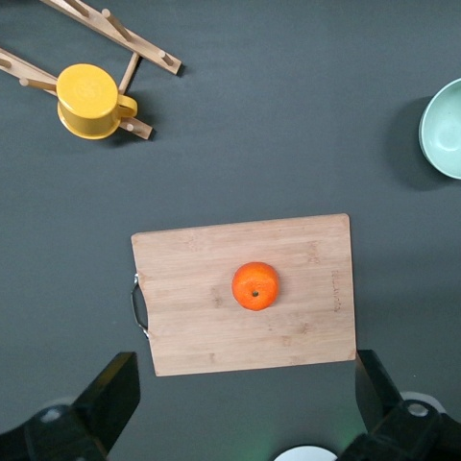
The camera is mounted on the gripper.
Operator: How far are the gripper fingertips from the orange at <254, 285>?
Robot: about 0.354 metres
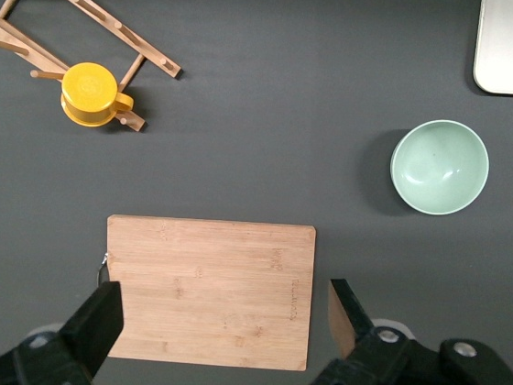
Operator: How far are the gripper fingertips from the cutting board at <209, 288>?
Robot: about 0.426 metres
